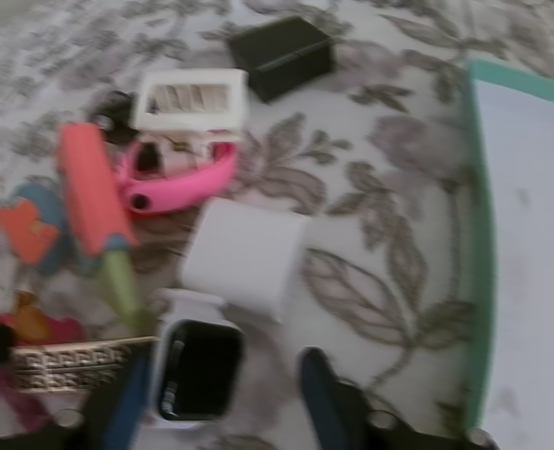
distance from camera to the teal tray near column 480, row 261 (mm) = 126
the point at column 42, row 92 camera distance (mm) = 251
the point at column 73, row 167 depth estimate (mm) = 129
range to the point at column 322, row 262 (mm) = 148
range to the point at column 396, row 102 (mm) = 178
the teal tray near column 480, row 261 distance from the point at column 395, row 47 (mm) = 150
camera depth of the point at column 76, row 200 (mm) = 126
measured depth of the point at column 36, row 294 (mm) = 165
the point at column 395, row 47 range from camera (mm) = 198
